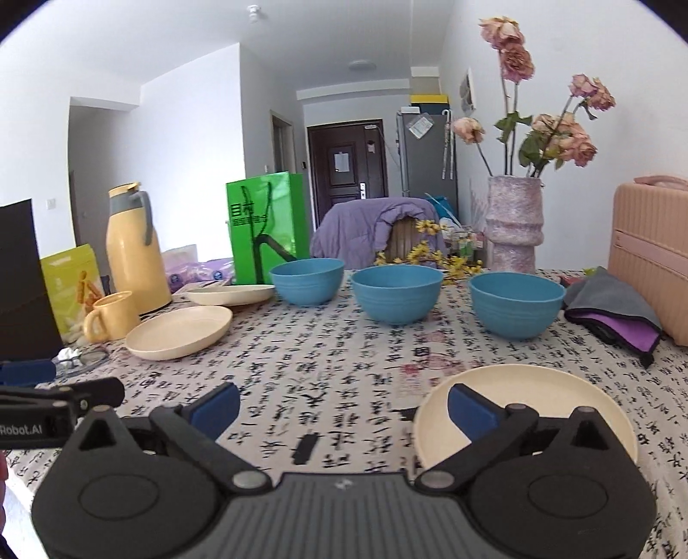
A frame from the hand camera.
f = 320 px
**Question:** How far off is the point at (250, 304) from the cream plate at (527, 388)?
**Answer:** 19.0 inches

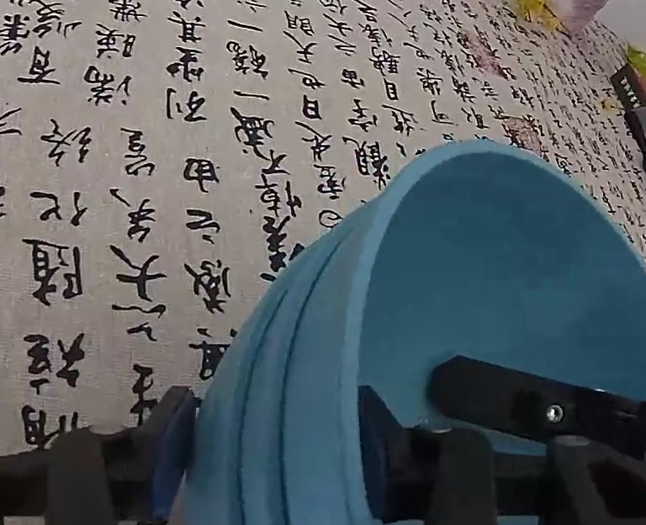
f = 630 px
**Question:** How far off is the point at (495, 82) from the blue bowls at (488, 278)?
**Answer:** 12.2 inches

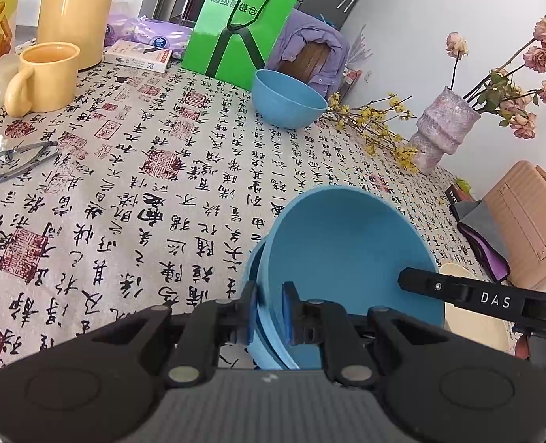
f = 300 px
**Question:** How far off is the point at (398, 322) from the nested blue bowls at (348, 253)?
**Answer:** 5.4 inches

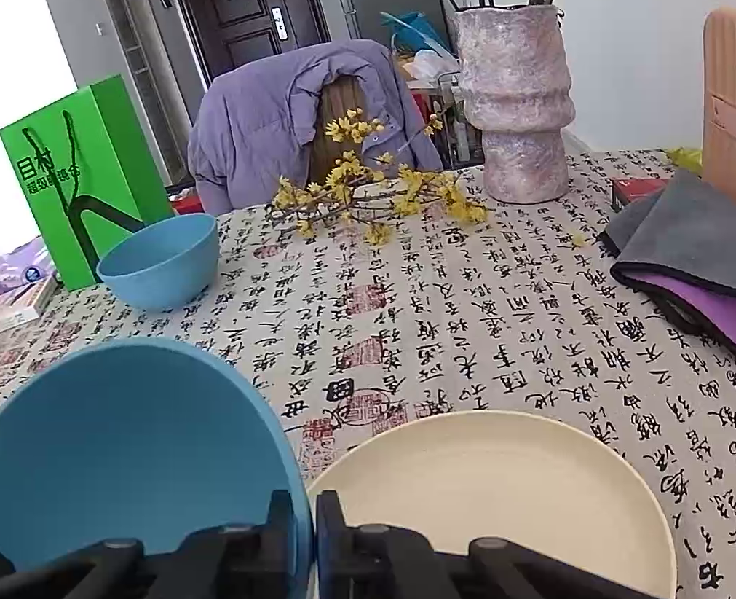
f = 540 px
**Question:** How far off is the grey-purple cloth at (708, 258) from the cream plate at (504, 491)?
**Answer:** 10.3 inches

